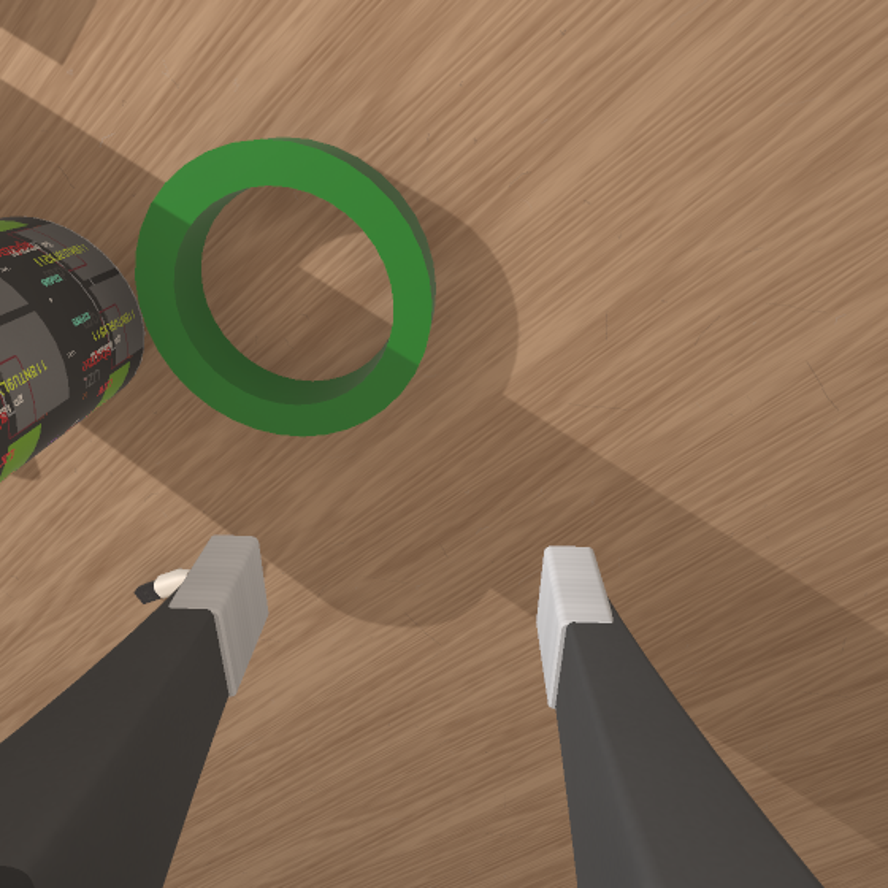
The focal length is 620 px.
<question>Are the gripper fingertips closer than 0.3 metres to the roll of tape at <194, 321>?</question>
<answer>Yes.</answer>
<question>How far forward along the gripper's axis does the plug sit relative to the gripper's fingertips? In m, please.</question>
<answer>0.131 metres.</answer>
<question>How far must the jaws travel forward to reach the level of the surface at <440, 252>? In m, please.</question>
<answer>0.137 metres.</answer>
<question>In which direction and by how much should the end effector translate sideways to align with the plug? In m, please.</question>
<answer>Left by 0.130 metres.</answer>
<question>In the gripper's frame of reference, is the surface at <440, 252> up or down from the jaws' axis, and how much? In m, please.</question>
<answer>Up by 0.041 metres.</answer>
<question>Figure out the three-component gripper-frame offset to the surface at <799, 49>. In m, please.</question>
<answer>Right by 0.116 metres, up by 0.103 metres and forward by 0.134 metres.</answer>
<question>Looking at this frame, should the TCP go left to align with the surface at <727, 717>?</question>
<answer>No.</answer>
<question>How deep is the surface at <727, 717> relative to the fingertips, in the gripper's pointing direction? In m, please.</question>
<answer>0.138 metres.</answer>
